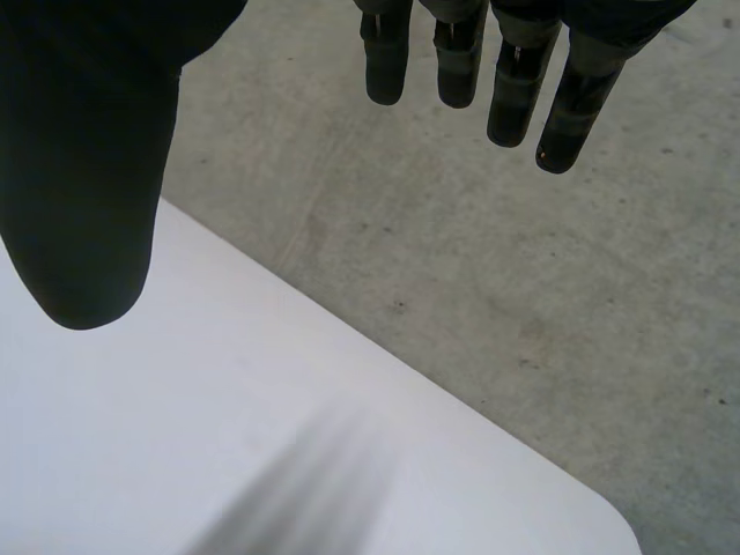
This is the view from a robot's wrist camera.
What is the true 3D distance from the point at (409, 226) to the point at (630, 172)?
Answer:
12.0 in
what depth is the point at (264, 187) at
Answer:
30.0 in
Estimate the distance that separates the point at (683, 359) and the point at (264, 187).
Answer:
26.3 in
Distance between the point at (449, 390) and the point at (491, 324) please
Answer:
5.0 in
Could you estimate how far the point at (630, 172) is from the camera?
Answer:
23.2 in
Along the viewing direction, how far away is the point at (683, 359)?
Answer:
23.8 in
Give the depth of the point at (460, 238) relative to the camera.
Answer:
26.5 in
